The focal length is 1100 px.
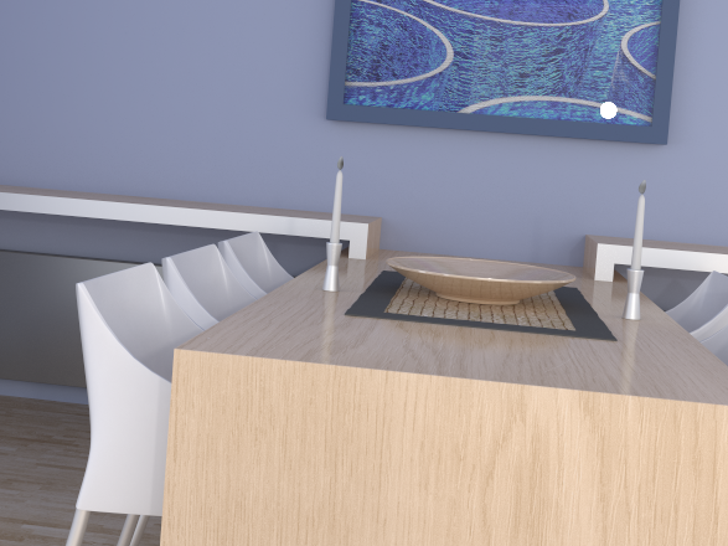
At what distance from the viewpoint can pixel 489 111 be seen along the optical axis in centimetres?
403

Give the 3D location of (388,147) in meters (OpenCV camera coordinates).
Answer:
(0.09, -0.48, 4.16)

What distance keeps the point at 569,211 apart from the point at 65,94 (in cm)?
201

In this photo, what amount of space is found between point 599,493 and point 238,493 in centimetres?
61

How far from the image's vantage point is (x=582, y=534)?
1852 millimetres

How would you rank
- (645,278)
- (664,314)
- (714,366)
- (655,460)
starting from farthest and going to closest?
(645,278), (664,314), (714,366), (655,460)

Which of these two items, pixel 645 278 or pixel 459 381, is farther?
pixel 645 278

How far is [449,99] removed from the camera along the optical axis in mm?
4046

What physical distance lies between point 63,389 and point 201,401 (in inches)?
105

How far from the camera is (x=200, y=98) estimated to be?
13.9ft

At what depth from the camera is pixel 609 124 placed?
399 centimetres

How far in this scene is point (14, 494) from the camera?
10.7 ft

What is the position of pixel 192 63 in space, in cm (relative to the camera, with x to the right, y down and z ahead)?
(-66, -81, 421)

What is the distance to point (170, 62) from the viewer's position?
4223 millimetres

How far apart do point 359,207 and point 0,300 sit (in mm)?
1456

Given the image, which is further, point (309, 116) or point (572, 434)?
point (309, 116)

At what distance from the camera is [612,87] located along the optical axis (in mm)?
3976

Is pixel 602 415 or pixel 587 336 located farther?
pixel 587 336

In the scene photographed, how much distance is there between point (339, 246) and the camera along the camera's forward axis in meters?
2.82

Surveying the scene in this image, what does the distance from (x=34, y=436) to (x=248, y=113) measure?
1417 mm

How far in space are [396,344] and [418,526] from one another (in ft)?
1.23

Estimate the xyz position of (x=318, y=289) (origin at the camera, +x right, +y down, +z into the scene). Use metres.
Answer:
(-0.12, 0.04, 2.84)

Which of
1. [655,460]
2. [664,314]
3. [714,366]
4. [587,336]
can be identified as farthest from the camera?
[664,314]
